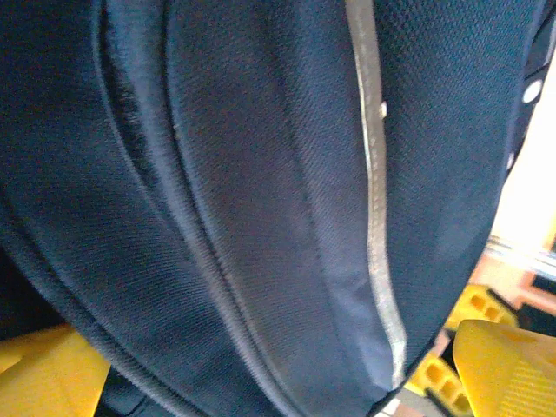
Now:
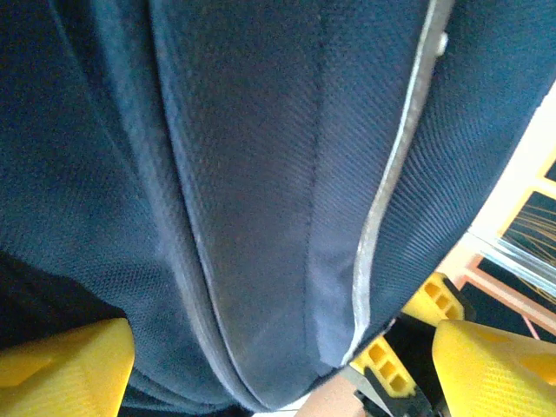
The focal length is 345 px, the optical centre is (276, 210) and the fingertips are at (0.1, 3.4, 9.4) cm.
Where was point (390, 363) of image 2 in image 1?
[450, 382]
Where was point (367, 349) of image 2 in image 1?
[422, 370]
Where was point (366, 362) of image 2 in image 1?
[425, 384]
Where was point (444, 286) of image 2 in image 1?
[489, 298]
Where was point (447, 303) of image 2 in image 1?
[498, 314]
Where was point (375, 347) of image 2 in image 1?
[431, 368]
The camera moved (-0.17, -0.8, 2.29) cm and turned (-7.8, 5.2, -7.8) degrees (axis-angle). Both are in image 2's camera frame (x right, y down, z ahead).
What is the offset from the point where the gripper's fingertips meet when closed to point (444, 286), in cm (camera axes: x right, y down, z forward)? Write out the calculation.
In image 1: (489, 298)
Lens distortion: too large to triangulate
Estimated depth ≈ 24.4 cm
Right of the camera = (x - centre x) * depth / focal length = (444 - 276) * 24.4 / 345 = 11.9 cm
Down from the camera = (y - centre y) * depth / focal length = (286 - 210) * 24.4 / 345 = 5.4 cm
From the fingertips = (right, down, depth) - fingertips = (11.9, 5.4, 24.4) - (0.1, 3.4, 9.4) = (11.8, 2.0, 15.0) cm
Would closing now pinch that exact spot? no
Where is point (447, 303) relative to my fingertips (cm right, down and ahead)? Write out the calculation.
In image 1: (498, 314)
Lens distortion: small
Without the rotation = (498, 314) rotated by (7.8, -5.2, 7.8) degrees = (438, 285)
Disparity in y = 285 - 303 = -18 px
Pixels from centre = 285 - 210 = 75 px
Depth = (focal length * move down - pixels from centre * move ahead) / disparity = (345 * (-0.8) - 75 * 2.29) / (-18) = (-276 - 171.75) / (-18) = -447.75 / (-18) = 24.9 cm
Right of the camera ≈ 12.5 cm
Down from the camera ≈ 6.8 cm
From the fingertips = (right, down, depth) - fingertips = (12.5, 6.8, 24.9) - (0.1, 3.4, 9.4) = (12.4, 3.4, 15.5) cm
Would closing now pinch that exact spot? no
